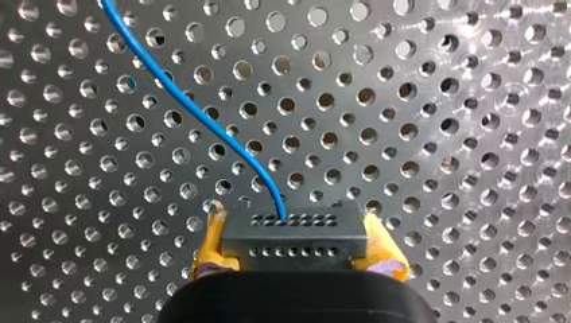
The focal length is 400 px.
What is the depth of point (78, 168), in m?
0.228
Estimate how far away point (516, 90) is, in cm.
20.0
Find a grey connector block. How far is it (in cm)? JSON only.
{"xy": [314, 241], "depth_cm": 12.0}
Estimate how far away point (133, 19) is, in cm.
20.1
